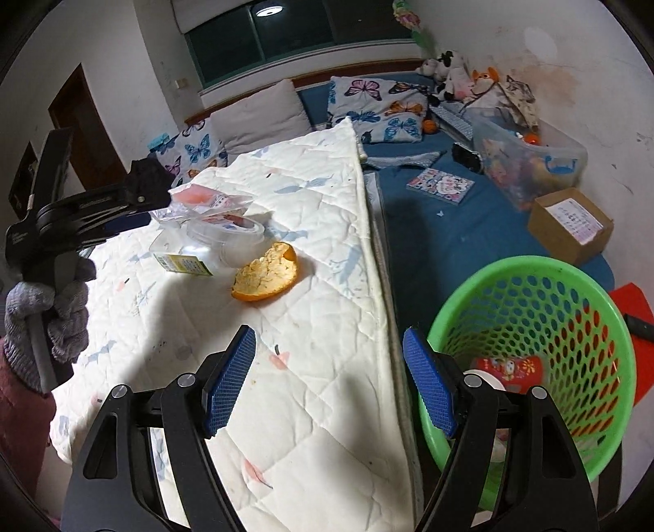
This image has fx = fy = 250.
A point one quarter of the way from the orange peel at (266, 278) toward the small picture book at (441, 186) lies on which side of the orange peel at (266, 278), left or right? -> Right
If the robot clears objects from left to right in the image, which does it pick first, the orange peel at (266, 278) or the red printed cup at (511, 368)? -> The orange peel
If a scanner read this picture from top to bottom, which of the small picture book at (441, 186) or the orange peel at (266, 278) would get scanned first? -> The small picture book
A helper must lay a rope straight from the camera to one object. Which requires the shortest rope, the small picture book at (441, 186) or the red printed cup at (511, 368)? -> The red printed cup
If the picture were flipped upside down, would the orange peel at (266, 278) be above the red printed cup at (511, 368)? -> No
